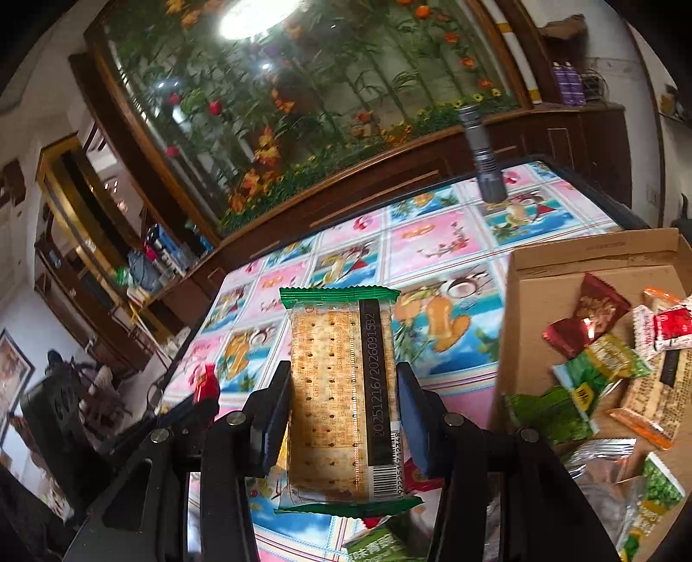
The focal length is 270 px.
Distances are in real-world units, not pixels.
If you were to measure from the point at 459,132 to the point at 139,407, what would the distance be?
3430mm

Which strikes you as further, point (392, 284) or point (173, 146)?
point (173, 146)

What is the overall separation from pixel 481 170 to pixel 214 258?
1.459 meters

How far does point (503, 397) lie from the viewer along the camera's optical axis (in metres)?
0.134

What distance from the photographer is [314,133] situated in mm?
1063

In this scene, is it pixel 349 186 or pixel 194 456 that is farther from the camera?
pixel 349 186

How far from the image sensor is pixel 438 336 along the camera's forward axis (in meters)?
0.233

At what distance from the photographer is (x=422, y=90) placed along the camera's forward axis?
2.907ft

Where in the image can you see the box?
(588, 255)

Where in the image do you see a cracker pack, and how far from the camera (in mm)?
[340, 389], 108 mm

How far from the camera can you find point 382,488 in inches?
3.36

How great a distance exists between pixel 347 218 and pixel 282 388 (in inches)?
19.31

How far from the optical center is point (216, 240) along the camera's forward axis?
140.0 centimetres

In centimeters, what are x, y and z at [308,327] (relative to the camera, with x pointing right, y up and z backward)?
(-1.6, -1.3, -12.4)

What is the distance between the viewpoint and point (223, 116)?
0.996 metres

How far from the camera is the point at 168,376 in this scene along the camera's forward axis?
1.531ft

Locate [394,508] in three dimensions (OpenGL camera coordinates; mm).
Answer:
(21, -86, -82)

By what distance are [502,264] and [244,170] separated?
130.7 cm

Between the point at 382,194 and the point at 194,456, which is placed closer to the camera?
the point at 194,456
